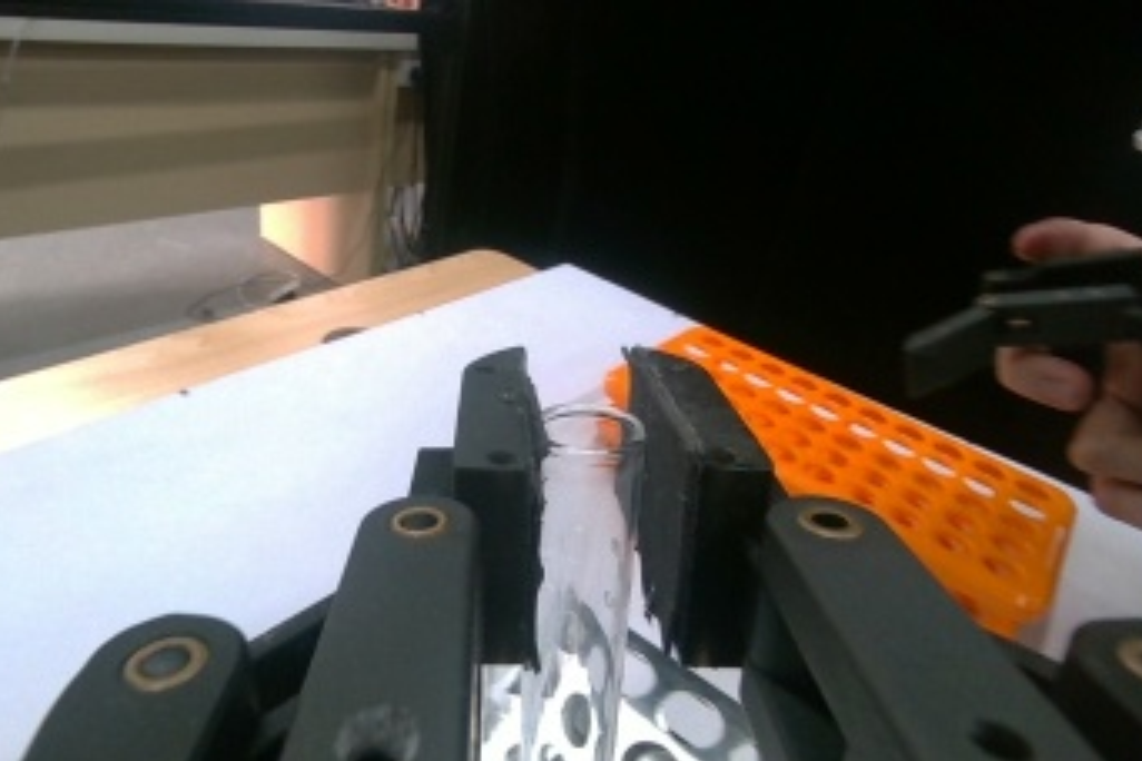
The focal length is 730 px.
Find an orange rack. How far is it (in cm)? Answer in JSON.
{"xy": [980, 515], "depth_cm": 37.1}
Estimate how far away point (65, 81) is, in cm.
131.7
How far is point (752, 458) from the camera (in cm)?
8.2
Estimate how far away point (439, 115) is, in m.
1.458
